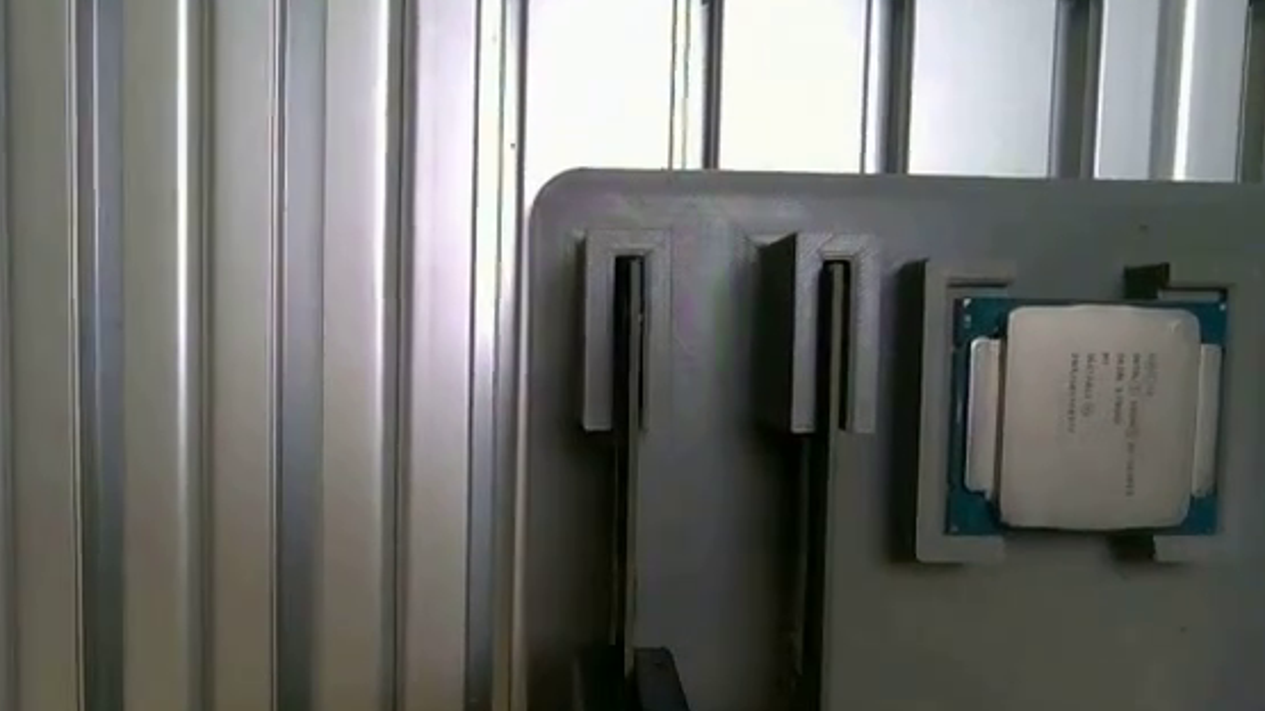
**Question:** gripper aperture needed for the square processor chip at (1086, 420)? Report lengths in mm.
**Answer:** 51 millimetres.

